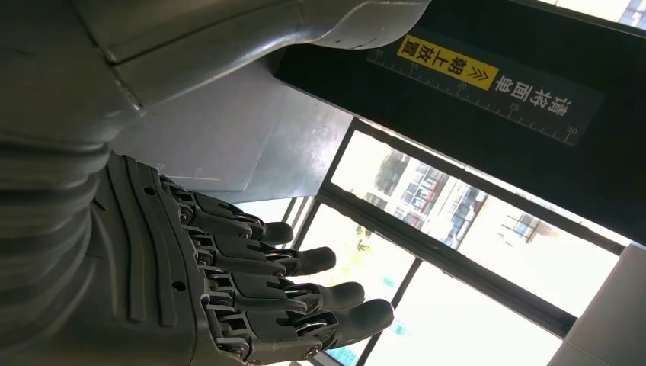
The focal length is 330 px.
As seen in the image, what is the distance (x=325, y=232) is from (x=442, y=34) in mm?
2746

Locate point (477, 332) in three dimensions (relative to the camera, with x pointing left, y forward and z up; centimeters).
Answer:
(-118.6, 249.9, -110.9)

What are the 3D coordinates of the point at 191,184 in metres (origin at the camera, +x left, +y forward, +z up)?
(0.134, 0.336, 0.003)

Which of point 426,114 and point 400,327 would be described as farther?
point 400,327

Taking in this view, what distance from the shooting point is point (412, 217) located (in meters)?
2.73

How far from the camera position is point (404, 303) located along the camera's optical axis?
2.68 metres

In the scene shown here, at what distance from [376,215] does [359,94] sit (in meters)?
2.54

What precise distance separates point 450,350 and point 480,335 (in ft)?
0.83

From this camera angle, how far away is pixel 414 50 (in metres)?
0.31

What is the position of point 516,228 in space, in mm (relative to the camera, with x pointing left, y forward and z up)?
(-1474, 2484, -312)

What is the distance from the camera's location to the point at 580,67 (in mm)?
260

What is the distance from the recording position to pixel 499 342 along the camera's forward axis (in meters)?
2.45

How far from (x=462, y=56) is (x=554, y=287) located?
8.972 feet

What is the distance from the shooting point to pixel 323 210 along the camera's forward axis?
300.1cm

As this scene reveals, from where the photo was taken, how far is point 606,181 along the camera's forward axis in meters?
0.26

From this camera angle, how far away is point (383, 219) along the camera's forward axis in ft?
9.19

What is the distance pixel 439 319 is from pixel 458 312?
0.16 meters

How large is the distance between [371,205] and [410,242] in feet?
1.47

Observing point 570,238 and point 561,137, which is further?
point 570,238

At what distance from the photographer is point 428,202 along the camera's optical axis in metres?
2.69

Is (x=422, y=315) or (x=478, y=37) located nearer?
(x=478, y=37)
